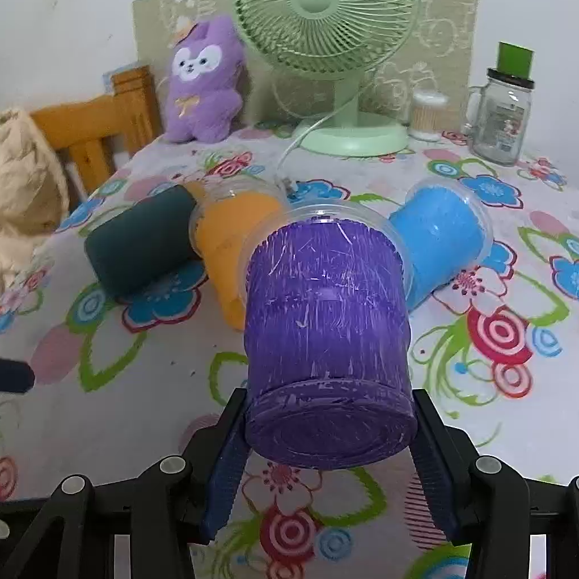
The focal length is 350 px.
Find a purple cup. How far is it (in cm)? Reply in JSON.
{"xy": [327, 335], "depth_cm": 9.6}
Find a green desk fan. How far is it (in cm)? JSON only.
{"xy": [333, 46], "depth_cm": 30.6}
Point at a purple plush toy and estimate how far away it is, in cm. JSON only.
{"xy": [202, 80], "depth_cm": 42.4}
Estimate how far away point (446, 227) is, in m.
0.214
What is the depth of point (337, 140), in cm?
43.4
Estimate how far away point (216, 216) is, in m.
0.211
